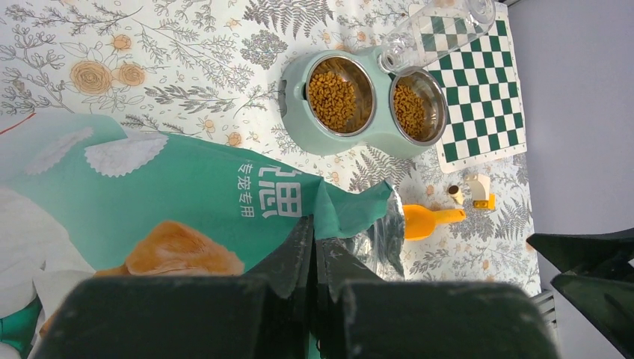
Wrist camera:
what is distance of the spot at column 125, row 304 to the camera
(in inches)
1.3 inches

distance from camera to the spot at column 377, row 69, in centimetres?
50.2 centimetres

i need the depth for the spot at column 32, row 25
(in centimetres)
34.4 centimetres

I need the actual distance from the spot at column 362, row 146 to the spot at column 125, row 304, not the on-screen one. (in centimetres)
52.4 centimetres

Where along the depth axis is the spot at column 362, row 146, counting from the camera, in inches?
21.3 inches

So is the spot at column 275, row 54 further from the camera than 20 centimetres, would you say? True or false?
True

